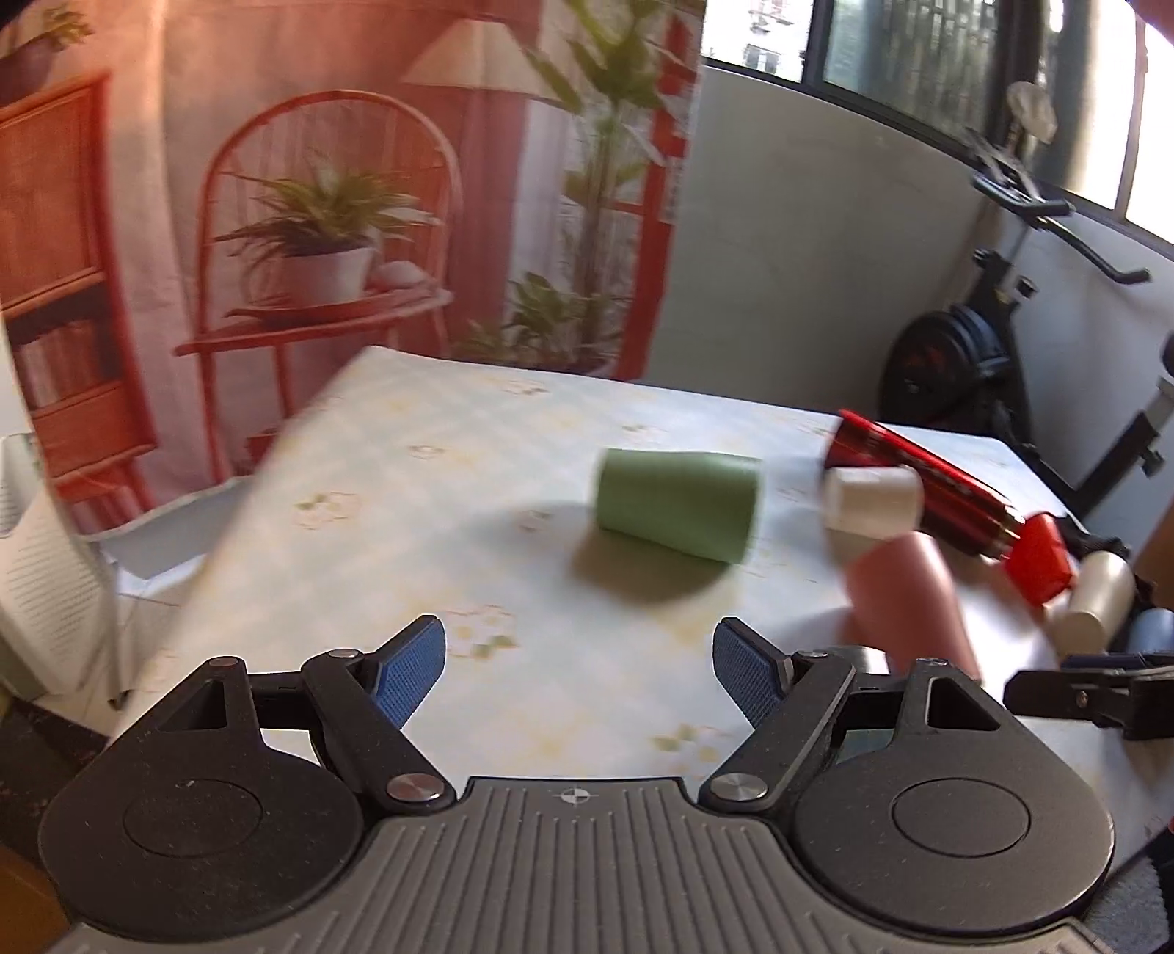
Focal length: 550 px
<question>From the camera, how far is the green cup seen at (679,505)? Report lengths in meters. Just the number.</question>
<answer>0.328</answer>
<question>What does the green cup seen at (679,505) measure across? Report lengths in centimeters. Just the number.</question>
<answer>6.0</answer>
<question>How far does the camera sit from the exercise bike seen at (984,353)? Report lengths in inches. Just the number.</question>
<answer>39.5</answer>
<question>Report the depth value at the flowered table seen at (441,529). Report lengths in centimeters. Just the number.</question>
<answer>35.0</answer>
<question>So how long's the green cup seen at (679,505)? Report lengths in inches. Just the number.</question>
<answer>3.8</answer>
